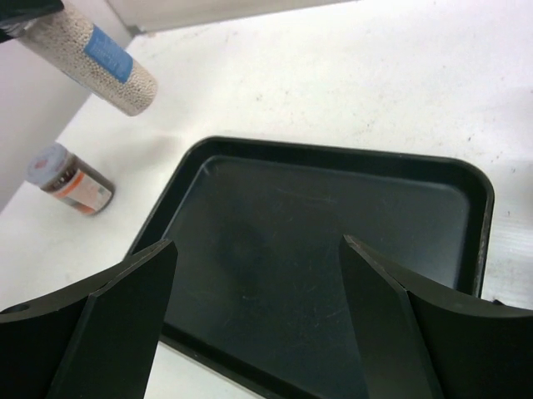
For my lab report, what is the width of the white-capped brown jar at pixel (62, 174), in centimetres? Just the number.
5.7
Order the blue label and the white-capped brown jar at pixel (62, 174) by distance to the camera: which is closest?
blue label
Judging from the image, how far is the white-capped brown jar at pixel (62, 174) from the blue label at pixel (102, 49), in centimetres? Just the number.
17.1
